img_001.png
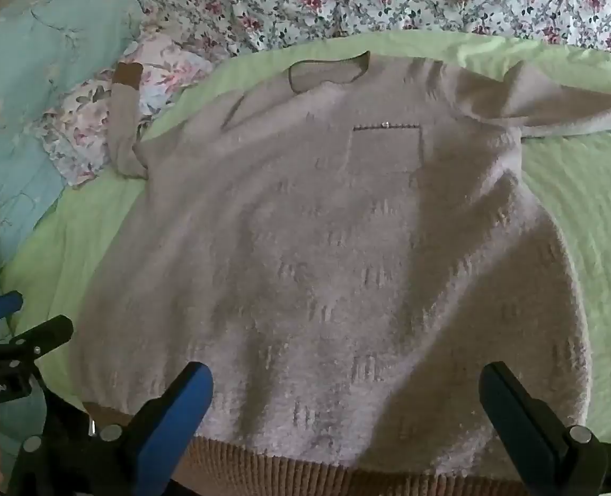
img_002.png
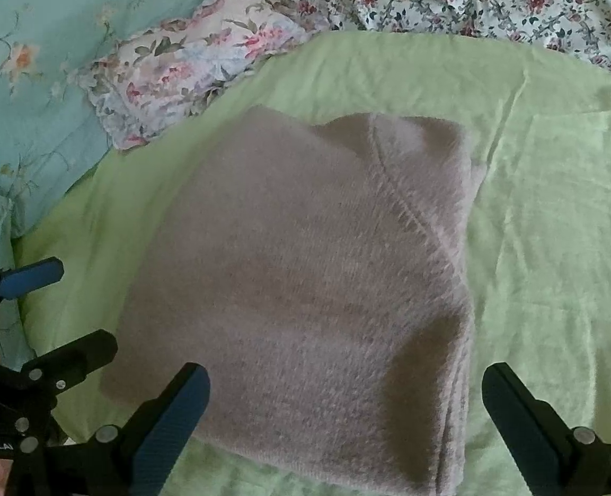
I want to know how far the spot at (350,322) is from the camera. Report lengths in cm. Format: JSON {"estimate_cm": 15.5}
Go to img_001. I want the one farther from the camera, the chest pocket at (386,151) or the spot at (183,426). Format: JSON {"estimate": "chest pocket at (386,151)"}
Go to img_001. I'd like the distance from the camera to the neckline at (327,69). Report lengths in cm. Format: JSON {"estimate_cm": 49.0}
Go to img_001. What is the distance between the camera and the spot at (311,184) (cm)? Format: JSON {"estimate_cm": 31.8}
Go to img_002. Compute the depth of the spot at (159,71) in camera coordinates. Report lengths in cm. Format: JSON {"estimate_cm": 47.9}
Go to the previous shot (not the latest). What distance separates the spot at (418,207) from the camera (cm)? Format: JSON {"estimate_cm": 26.0}
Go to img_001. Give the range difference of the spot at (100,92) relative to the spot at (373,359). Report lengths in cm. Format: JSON {"estimate_cm": 37.1}
